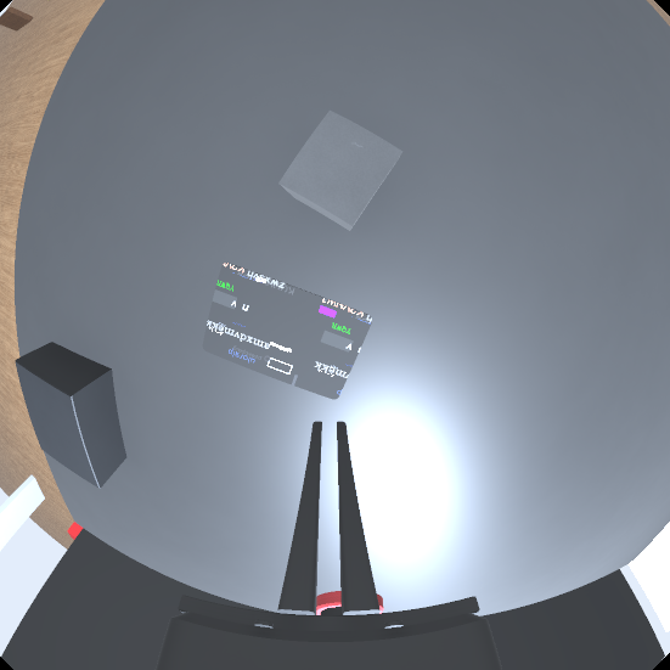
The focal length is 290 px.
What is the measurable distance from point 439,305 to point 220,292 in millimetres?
119

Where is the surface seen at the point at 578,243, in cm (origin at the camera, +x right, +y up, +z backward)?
(15.5, 5.8, -13.1)

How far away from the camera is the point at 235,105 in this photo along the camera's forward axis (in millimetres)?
116

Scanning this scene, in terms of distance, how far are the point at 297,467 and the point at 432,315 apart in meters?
0.134

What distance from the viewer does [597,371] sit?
15.7 cm

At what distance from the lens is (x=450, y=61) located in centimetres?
10.2

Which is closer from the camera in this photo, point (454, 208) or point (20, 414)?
point (454, 208)

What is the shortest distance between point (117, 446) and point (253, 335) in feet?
0.544

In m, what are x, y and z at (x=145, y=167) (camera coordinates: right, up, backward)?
(-0.113, 0.100, -0.126)

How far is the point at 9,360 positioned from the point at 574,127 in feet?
7.981

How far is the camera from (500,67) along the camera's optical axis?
0.327 ft

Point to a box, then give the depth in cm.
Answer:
(73, 411), 12.7 cm

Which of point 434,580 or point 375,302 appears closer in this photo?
point 375,302

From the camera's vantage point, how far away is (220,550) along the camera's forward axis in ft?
0.759

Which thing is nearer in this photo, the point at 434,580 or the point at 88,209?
the point at 88,209

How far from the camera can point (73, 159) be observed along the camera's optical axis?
0.391 ft

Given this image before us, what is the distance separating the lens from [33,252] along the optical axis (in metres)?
0.140

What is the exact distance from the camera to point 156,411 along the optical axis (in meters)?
0.176

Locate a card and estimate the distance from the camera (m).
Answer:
(283, 331), 0.154 m

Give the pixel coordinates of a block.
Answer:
(339, 169)
